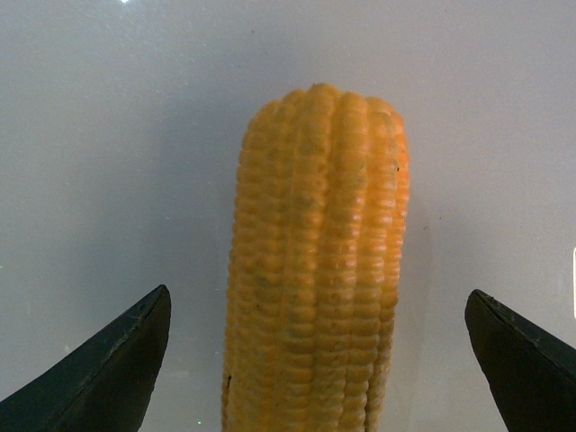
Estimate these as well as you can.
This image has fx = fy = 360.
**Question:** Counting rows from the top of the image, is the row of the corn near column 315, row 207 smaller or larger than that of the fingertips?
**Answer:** Smaller.

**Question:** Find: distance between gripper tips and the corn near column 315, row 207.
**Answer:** About 2.9 centimeters.

